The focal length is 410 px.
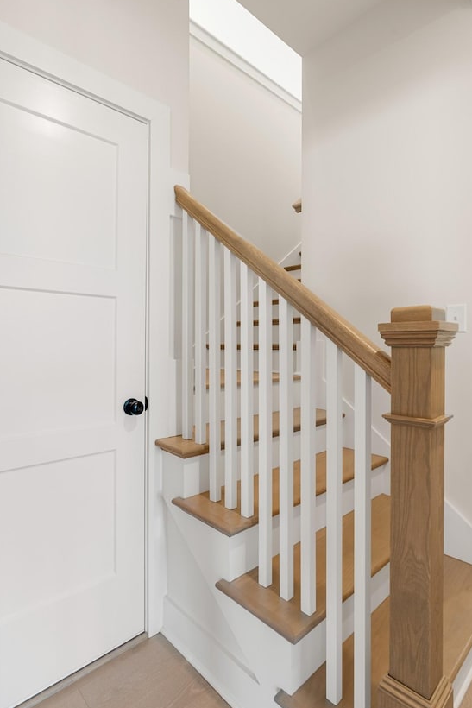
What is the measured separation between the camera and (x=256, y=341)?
8.13 feet

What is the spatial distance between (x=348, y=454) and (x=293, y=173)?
97.2 inches

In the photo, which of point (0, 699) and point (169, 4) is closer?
point (0, 699)

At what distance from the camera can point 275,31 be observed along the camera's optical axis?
211 centimetres

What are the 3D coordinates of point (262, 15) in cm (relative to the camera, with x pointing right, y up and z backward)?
(13, 171, -203)

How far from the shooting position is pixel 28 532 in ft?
4.16

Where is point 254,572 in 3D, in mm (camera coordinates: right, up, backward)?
(57, -703, -1319)

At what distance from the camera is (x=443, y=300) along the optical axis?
5.70ft

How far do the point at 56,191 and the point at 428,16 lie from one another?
176 cm

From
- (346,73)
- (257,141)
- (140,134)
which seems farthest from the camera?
(257,141)

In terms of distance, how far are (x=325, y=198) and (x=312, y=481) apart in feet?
5.23

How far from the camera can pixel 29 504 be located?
1.27m

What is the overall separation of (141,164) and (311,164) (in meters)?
1.10

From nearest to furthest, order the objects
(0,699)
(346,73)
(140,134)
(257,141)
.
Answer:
(0,699) < (140,134) < (346,73) < (257,141)

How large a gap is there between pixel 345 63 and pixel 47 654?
111 inches

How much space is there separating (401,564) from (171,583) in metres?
1.00

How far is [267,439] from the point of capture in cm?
123

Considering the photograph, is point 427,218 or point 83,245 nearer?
point 83,245

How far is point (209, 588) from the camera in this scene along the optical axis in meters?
1.37

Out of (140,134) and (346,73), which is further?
(346,73)

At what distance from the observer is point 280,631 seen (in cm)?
107

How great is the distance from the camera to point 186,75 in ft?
5.54

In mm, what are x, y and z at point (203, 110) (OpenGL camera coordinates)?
(-217, 1598, -2640)
